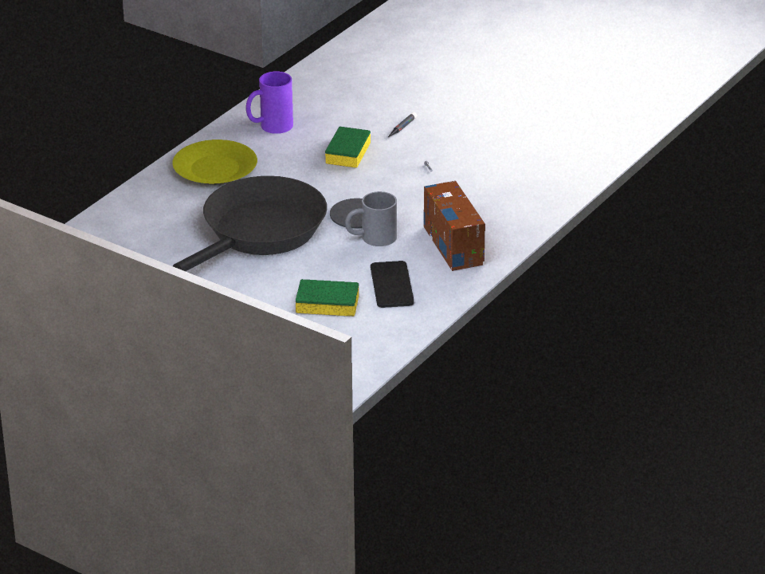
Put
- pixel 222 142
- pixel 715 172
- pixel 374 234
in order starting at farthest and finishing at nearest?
1. pixel 715 172
2. pixel 222 142
3. pixel 374 234

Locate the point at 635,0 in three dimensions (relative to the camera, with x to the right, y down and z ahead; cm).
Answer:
(57.3, -64.9, 546.9)

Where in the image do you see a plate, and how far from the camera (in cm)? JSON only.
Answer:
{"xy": [214, 161], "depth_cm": 488.9}

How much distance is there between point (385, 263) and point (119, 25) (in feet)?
7.962

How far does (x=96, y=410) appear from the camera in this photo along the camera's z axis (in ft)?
14.975

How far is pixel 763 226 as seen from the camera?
19.367ft

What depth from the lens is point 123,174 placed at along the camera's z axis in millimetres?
6118

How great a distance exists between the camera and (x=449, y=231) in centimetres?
452.8

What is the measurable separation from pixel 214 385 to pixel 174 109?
2.172 meters

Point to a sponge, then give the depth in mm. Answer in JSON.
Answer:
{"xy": [347, 147], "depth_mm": 4882}

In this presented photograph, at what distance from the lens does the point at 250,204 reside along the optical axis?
4.754 metres

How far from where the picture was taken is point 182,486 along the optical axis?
4.523m

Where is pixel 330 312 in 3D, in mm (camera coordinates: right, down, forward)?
(-96, 48, 4440)

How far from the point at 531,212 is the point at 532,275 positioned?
39.62 inches

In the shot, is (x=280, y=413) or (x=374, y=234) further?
(x=374, y=234)

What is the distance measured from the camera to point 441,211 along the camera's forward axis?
4561 mm

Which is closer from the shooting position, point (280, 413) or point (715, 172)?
point (280, 413)

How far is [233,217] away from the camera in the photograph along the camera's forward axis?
15.470 ft

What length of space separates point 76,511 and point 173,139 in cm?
171.6
